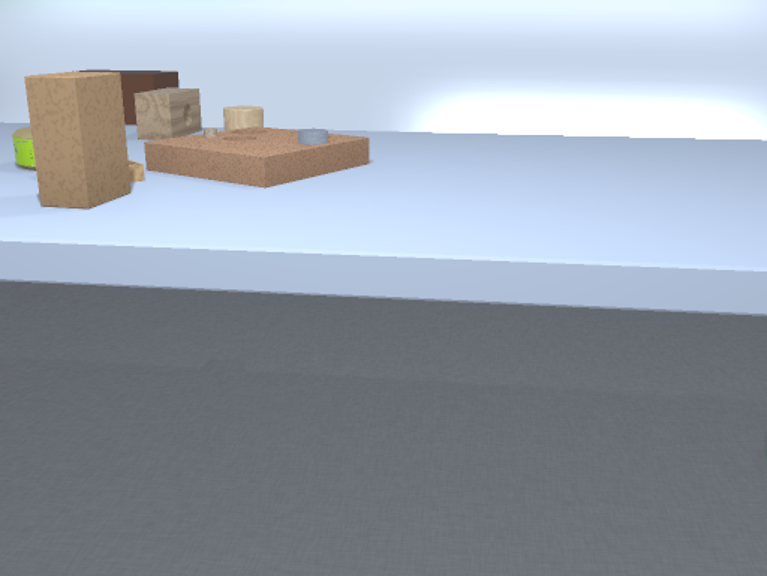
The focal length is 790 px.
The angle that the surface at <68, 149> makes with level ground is 90 degrees.
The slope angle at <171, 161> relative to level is 90 degrees.
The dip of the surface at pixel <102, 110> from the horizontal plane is 90 degrees.
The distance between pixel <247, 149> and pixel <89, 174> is 159 millimetres.
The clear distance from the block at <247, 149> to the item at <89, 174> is 82 millimetres.
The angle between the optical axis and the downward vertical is 72 degrees.
